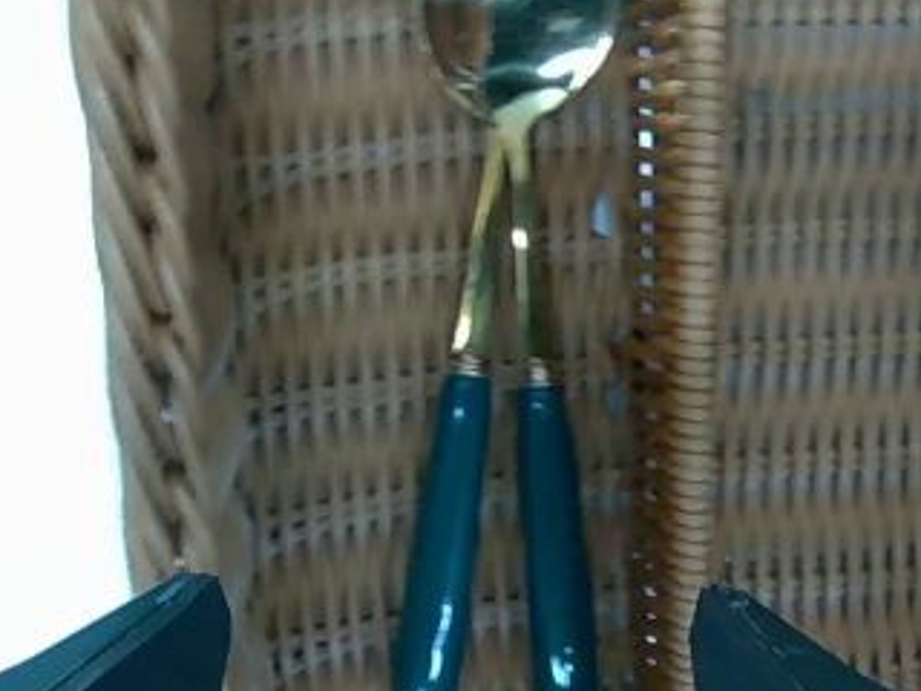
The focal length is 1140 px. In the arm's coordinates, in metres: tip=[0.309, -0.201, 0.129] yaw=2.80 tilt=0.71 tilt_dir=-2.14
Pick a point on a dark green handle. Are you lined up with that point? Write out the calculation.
Dark green handle: at (441, 577)
Where the gripper would land, going straight down: (380, 462)
Gap right in the image ≈ 0.012 m
Gap up in the image ≈ -0.023 m
Image right, in the arm's axes = (cos(yaw), sin(yaw)) = (cos(2.80), sin(2.80)) = (-0.942, 0.335)
Image up, in the arm's axes = (-sin(yaw), cos(yaw)) = (-0.335, -0.942)
Move = gap right * image right + gap up * image up = 0.012 * (-0.942, 0.335) + (-0.023) * (-0.335, -0.942) = (-0.004, 0.026) m
Target = tip + move = (0.309, -0.201) + (-0.004, 0.026) = (0.305, -0.175) m
Length of the move = sqrt((-0.004)^2 + 0.026^2) = 0.026 m
Lined up (within 0.02 m)? 0.026 >= 0.02, so no
